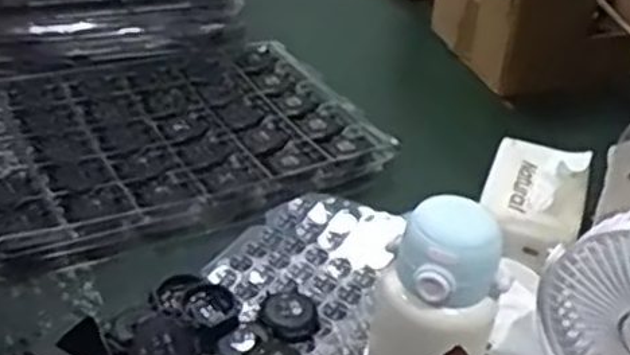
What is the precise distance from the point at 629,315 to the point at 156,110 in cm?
58.3

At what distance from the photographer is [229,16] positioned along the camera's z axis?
1172 mm

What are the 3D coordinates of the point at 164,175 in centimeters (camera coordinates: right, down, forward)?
(-15.2, -0.2, 87.6)

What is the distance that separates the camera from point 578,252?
593mm

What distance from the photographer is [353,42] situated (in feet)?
5.059

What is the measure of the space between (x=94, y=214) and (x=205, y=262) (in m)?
0.114

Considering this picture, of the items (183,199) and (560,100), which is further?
(560,100)

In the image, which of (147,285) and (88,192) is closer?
(147,285)

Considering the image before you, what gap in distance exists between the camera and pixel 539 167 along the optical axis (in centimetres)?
85.7

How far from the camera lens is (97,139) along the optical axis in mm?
917

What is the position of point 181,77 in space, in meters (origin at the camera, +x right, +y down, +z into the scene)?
(-0.163, -0.122, 1.051)

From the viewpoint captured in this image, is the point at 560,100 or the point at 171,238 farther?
the point at 560,100

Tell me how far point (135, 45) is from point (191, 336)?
1.879ft

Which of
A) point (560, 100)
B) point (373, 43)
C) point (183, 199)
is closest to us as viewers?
point (183, 199)

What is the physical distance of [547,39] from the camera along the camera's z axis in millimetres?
1084

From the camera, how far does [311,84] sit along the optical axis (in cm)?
105.0

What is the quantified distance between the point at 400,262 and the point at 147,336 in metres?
0.212

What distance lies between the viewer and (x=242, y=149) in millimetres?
921

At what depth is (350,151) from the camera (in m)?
0.914

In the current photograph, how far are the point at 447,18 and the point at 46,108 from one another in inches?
21.31

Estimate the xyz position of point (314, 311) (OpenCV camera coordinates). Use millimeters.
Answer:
(-1, 114, 737)

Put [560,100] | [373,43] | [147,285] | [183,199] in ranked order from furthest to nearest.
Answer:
[373,43] → [560,100] → [183,199] → [147,285]

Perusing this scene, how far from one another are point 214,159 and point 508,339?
36.2 cm
